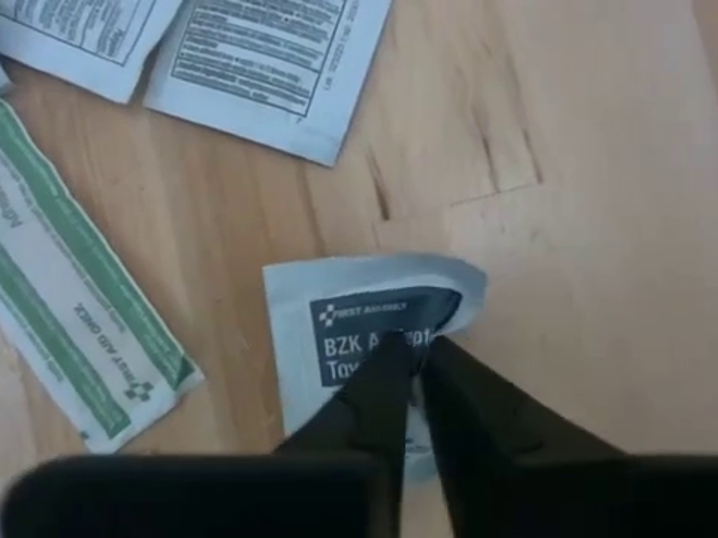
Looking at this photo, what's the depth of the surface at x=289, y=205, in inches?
roughly 4.4 inches
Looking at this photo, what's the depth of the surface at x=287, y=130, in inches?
roughly 4.4 inches
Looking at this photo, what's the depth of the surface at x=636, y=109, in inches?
roughly 4.3 inches
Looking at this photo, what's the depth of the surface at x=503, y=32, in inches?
roughly 4.3 inches
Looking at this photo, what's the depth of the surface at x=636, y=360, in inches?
roughly 4.3 inches
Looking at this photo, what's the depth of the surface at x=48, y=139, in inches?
roughly 4.5 inches
